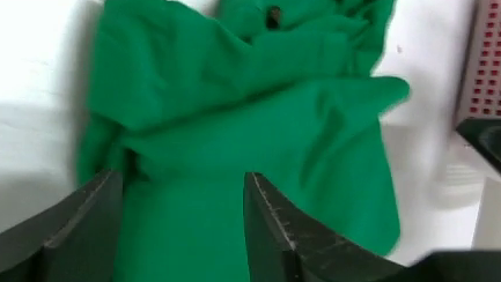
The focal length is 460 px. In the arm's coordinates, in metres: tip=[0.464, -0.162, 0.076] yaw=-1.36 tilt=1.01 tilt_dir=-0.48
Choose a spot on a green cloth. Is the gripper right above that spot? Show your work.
Green cloth: at (199, 99)
Where the gripper would land: (88, 154)
Error right in the picture ≈ 0.058 m
Error up in the picture ≈ 0.019 m
Picture right, in the arm's axes = (cos(yaw), sin(yaw)) = (cos(-1.36), sin(-1.36)) = (0.209, -0.978)
Picture up, in the arm's axes = (-sin(yaw), cos(yaw)) = (0.978, 0.209)
Move = error right × picture right + error up × picture up = 0.058 × (0.209, -0.978) + 0.019 × (0.978, 0.209) = (0.031, -0.053) m
Target = tip + move = (0.464, -0.162) + (0.031, -0.053) = (0.495, -0.215) m
Length of the move = √(0.031² + (-0.053)²) = 0.061 m
Lined up (within 0.02 m)? 0.061 ≥ 0.02, so no
